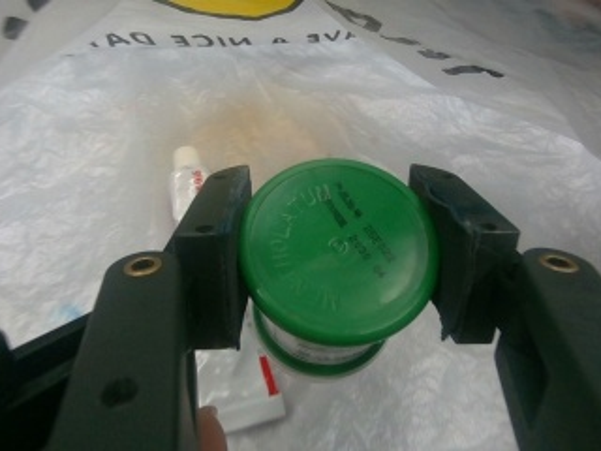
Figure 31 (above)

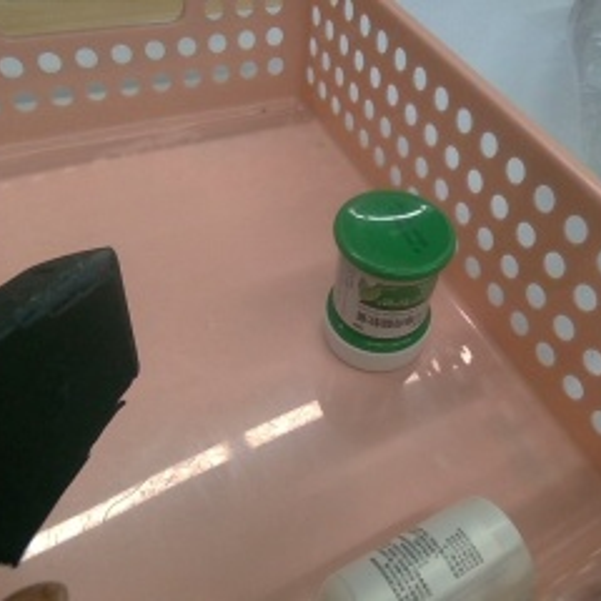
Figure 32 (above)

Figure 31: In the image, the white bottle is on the left.
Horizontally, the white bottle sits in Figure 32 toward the right.
